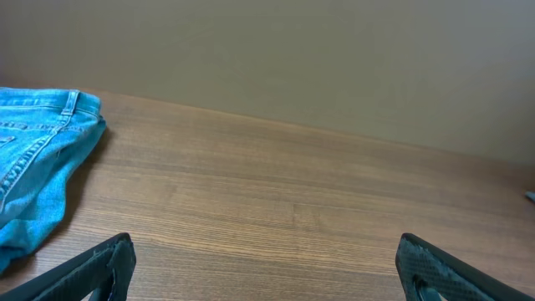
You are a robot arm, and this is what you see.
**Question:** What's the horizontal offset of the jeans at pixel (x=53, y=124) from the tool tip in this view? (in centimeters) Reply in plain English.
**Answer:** To be in line with the jeans at pixel (x=53, y=124), the fingertips should slide 27.5 centimeters left.

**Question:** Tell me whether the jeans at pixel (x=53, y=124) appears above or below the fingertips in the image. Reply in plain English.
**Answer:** The jeans at pixel (x=53, y=124) appears above the fingertips in the image.

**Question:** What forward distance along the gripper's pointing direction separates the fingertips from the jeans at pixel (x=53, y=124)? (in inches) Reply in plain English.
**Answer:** Looking down the gripper's axis, the fingertips are behind the jeans at pixel (x=53, y=124) by 9.9 inches.

